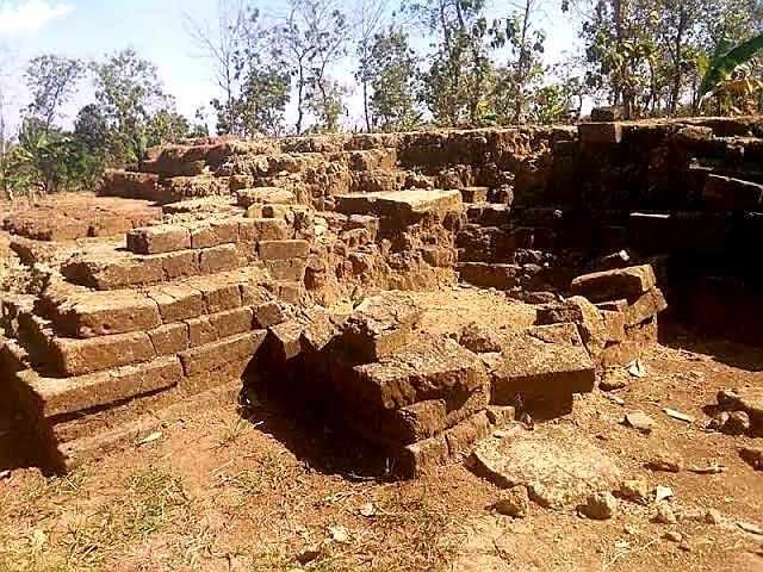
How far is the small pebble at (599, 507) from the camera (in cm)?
359.1
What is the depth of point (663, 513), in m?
3.564
